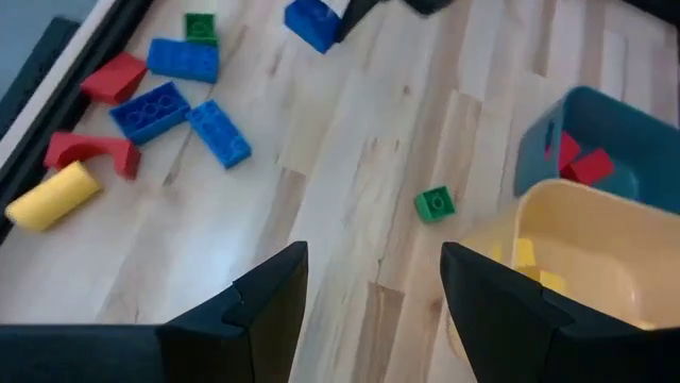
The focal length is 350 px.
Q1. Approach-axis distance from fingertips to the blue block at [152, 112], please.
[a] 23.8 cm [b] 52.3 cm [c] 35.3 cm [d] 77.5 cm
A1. a

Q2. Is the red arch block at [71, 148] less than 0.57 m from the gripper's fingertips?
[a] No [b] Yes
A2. b

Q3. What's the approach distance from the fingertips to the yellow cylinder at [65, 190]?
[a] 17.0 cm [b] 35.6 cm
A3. a

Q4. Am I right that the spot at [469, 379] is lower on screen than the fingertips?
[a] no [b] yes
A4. b

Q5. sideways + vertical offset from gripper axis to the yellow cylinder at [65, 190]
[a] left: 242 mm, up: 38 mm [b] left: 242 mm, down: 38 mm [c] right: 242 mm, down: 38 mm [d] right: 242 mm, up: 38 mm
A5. b

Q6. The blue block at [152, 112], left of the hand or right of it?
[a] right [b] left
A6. b

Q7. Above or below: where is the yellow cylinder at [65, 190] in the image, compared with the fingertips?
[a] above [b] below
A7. a

